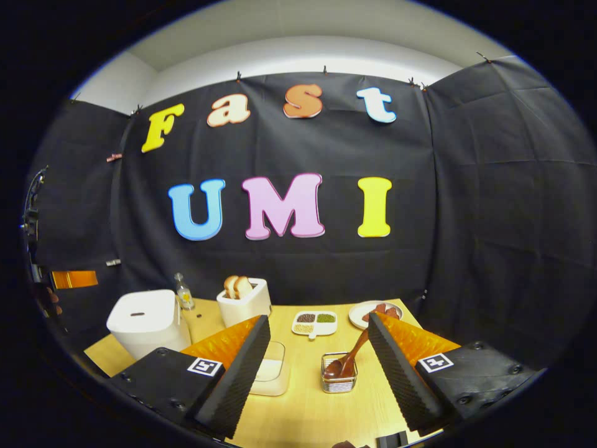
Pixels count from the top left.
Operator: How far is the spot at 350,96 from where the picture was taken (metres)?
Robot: 0.813 m.
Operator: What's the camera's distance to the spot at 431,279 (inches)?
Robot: 33.5 in.
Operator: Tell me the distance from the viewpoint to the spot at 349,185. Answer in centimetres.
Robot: 85.0 cm.
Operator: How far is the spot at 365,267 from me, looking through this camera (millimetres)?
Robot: 875 mm.
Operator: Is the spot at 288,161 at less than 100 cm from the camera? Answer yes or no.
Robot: Yes.
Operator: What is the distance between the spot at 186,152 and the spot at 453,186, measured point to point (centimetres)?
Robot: 133.7 cm.
